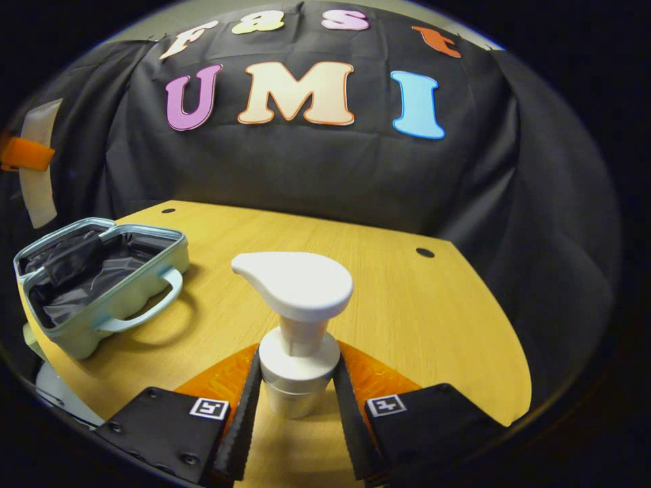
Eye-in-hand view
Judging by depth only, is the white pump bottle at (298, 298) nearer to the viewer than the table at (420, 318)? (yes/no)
yes
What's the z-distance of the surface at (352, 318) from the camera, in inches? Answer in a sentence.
Along the camera's viewing axis, the surface at (352, 318) is 12.5 inches out.
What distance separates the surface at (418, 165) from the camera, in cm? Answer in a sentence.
The surface at (418, 165) appears at a camera distance of 63.0 centimeters.
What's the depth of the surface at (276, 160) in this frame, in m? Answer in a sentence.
The depth of the surface at (276, 160) is 0.656 meters.
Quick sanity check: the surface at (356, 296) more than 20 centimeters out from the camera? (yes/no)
yes
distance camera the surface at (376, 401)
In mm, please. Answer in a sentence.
The distance between the lens and the surface at (376, 401) is 67 millimeters.
